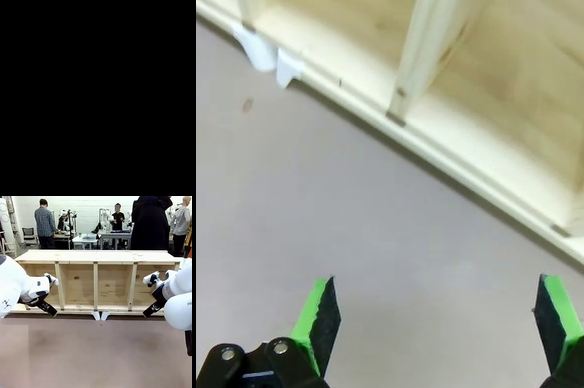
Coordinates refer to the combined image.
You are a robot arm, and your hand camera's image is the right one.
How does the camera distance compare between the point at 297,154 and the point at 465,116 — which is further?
the point at 297,154

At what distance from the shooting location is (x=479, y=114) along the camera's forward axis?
0.333m

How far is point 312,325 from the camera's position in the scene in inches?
4.31

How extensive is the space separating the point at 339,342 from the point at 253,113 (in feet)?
0.836

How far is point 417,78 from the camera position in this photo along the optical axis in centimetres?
26.8

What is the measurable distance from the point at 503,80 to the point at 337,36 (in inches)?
6.81

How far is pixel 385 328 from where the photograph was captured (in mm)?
340

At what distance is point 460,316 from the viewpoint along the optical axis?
351mm

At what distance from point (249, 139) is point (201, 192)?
76mm

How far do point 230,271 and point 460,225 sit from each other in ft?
0.782

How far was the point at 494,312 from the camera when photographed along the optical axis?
0.356 metres

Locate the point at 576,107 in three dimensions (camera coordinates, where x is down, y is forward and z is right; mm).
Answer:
(-93, 350, 199)

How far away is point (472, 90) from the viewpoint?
0.338m

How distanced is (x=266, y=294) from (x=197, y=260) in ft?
0.264

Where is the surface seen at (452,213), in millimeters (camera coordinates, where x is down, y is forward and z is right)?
(21, 377, 64)

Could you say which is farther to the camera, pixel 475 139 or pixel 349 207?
pixel 349 207

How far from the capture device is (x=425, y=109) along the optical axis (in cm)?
32.6

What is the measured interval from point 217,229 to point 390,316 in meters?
0.193

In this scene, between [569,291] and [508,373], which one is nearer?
[508,373]

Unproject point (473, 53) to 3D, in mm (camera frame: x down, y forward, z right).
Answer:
(-143, 349, 83)

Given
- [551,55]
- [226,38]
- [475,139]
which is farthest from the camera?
[226,38]

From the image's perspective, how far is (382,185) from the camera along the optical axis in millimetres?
376

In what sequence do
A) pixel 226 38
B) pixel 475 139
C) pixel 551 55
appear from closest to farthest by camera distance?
pixel 475 139 → pixel 551 55 → pixel 226 38
